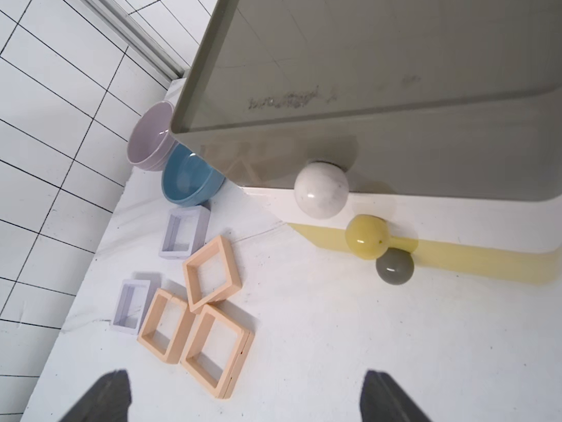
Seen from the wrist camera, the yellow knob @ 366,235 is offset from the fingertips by 3.0 in right.
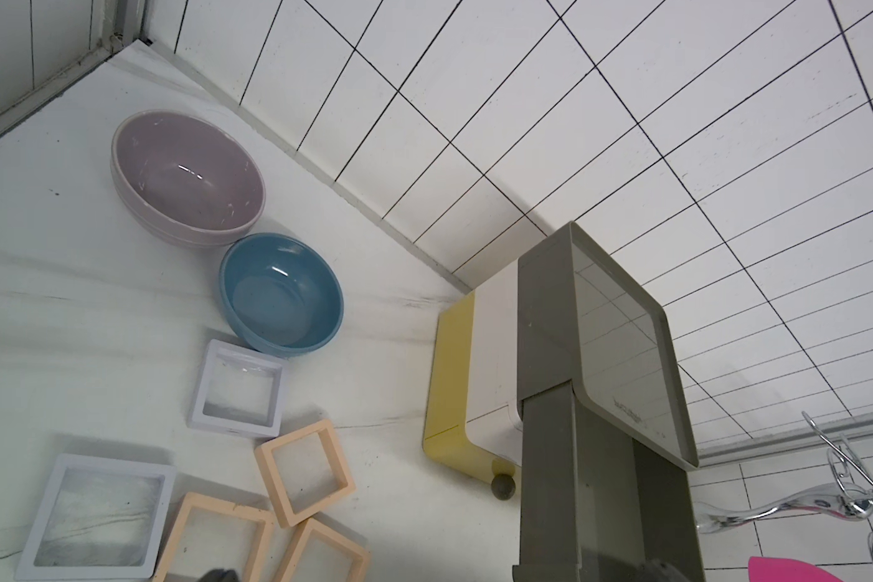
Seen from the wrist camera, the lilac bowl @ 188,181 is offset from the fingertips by 9.0 in left.
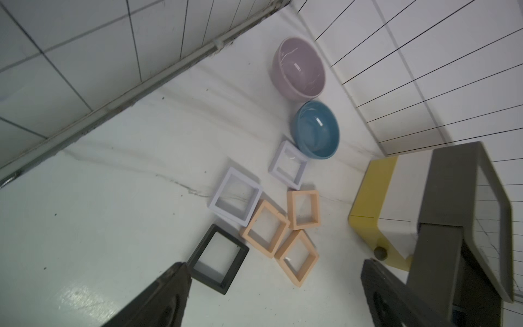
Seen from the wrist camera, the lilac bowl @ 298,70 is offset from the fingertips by 2.6 in right.
